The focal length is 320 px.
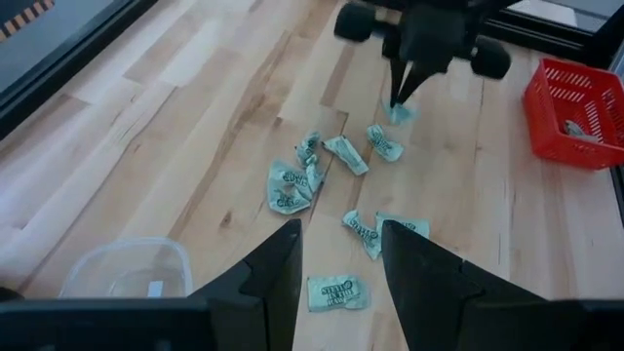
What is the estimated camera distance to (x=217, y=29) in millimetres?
491

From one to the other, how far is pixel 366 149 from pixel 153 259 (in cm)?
26.8

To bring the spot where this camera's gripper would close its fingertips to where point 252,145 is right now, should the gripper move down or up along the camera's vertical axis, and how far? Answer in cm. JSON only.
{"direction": "up", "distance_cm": 5.9}

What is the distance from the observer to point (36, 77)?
0.384 metres

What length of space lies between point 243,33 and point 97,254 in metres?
0.369

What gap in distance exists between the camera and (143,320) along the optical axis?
3.5cm

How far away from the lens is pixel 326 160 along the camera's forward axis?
38.6 cm

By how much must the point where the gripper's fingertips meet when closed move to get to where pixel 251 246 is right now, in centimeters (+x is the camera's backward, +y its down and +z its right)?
(-21.3, 5.0, -7.5)

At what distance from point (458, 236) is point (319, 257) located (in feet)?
0.525

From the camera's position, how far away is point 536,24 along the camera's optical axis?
555mm

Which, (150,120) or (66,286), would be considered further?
(150,120)

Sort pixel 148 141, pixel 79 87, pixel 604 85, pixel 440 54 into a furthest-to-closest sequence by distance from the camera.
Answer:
pixel 604 85, pixel 79 87, pixel 148 141, pixel 440 54

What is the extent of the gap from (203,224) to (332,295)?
0.494 ft

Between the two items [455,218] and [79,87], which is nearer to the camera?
[455,218]

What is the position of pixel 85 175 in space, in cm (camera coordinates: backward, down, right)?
(-34.3, -0.4, -25.2)

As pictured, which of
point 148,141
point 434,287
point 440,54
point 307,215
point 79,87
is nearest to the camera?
point 434,287

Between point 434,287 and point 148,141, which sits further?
point 148,141

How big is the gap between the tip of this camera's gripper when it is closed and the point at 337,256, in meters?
0.225

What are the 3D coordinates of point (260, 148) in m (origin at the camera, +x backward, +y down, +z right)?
(-0.385, -0.036, -0.066)

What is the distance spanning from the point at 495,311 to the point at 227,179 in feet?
1.097

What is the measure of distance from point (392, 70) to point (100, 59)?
395mm

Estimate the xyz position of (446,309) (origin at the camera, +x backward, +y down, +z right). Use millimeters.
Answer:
(-65, 27, 27)

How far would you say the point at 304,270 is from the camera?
315mm

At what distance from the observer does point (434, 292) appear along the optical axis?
69mm

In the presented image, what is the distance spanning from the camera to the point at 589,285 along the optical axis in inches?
13.30

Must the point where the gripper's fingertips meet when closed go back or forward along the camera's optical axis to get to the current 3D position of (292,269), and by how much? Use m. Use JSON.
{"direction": "back", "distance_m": 0.028}

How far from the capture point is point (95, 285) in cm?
28.8
